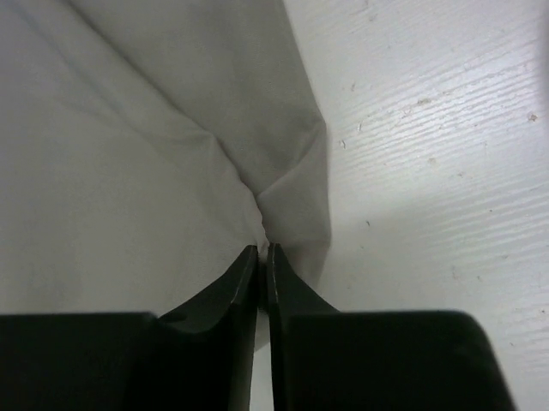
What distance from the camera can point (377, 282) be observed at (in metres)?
0.177

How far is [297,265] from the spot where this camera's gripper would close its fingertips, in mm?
45

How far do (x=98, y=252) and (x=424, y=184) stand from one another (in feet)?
0.706

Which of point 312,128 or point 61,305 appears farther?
point 61,305

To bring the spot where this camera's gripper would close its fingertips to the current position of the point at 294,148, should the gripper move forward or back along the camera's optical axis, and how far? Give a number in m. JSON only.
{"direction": "forward", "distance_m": 0.034}

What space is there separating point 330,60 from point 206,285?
14.8 cm

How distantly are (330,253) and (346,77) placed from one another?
0.307 feet

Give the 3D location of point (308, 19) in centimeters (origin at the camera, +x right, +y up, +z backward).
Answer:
(1.7, 10.1, -18.0)

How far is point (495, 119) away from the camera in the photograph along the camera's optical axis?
155 mm

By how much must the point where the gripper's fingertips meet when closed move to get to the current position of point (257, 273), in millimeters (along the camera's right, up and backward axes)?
(-1, -2, 39)

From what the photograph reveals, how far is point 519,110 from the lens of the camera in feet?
0.499

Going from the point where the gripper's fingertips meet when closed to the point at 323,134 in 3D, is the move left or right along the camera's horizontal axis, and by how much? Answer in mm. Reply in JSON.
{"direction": "right", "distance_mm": 30}

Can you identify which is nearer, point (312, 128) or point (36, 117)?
point (312, 128)

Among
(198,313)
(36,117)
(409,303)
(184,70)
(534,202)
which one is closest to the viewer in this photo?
(198,313)

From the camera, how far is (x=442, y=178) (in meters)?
0.164

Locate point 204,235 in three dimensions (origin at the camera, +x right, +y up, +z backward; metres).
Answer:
(-0.044, -0.017, -0.207)

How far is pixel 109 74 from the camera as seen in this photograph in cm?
20.9

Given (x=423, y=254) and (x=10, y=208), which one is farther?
(x=10, y=208)

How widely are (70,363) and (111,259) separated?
22.5 cm

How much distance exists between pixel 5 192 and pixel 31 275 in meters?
0.066

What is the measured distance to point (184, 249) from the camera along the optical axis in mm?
214

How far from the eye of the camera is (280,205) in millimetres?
186

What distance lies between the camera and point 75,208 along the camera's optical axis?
9.43 inches

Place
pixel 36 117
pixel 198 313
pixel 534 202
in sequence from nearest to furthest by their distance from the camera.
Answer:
pixel 198 313 → pixel 534 202 → pixel 36 117

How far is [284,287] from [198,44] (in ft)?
0.517

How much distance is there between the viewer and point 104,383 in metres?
0.030

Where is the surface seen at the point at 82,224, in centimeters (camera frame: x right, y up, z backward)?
(-13.7, -1.2, -23.9)
